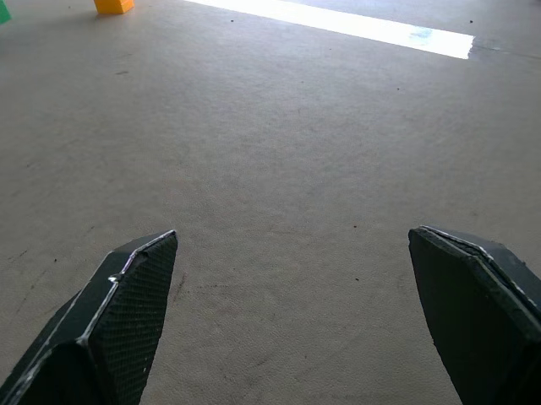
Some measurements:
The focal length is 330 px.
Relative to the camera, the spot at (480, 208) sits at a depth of 0.145 m.
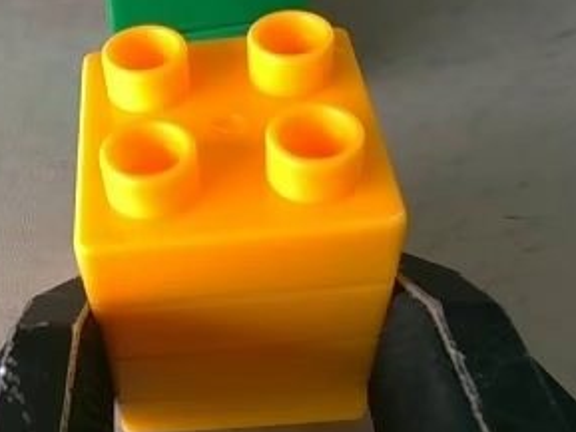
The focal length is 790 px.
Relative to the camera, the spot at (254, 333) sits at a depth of 0.088 m.
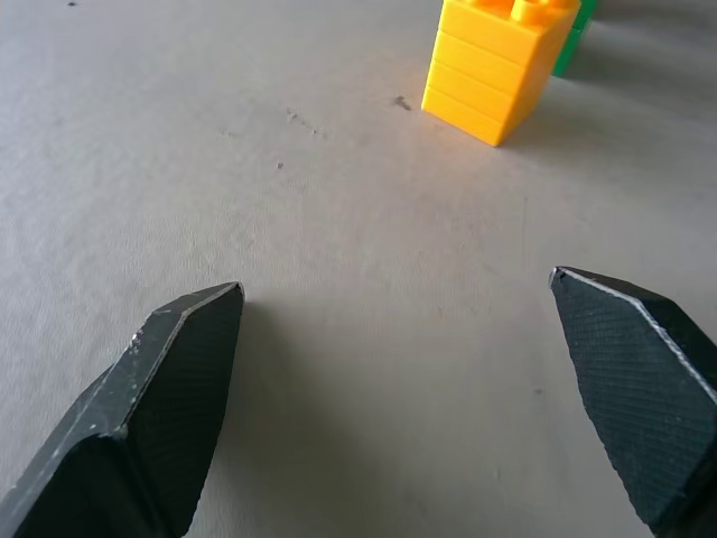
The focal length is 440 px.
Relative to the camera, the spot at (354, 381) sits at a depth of 0.094 m.
